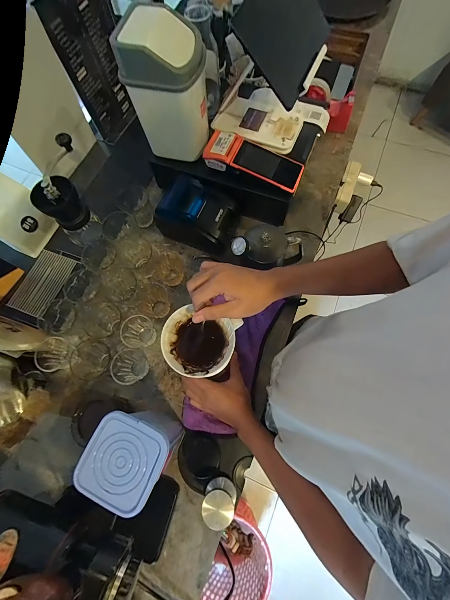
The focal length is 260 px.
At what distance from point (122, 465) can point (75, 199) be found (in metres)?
0.529

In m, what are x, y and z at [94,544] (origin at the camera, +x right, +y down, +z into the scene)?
(-0.168, 0.314, 0.330)

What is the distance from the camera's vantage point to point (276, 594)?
110.3 cm

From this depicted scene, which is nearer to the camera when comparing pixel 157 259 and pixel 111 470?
pixel 111 470

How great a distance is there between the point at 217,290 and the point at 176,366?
0.134 m

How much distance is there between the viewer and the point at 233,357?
1.765ft

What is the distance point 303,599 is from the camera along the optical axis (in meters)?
1.107

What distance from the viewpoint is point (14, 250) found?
64.8 cm

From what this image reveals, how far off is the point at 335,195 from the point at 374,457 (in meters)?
0.662

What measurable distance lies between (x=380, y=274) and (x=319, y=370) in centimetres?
17.2

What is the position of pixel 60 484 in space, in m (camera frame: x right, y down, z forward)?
(-0.319, 0.360, 0.498)

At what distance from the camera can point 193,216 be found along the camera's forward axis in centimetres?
57.5

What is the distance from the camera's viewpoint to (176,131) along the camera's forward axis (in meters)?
0.555

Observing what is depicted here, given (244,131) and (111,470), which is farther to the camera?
(244,131)

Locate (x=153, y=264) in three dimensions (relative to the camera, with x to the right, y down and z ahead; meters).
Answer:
(-0.170, -0.084, 0.606)

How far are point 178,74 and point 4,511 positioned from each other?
0.689 m

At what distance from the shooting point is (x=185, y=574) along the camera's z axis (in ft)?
1.480

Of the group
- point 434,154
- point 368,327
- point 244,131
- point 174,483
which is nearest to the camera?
point 368,327

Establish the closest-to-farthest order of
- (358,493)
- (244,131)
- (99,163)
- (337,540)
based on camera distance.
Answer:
(358,493), (337,540), (244,131), (99,163)

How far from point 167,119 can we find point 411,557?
0.695 meters

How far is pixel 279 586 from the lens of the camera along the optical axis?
112.2cm

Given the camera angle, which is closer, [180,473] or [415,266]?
[415,266]

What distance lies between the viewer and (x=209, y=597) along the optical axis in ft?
3.139
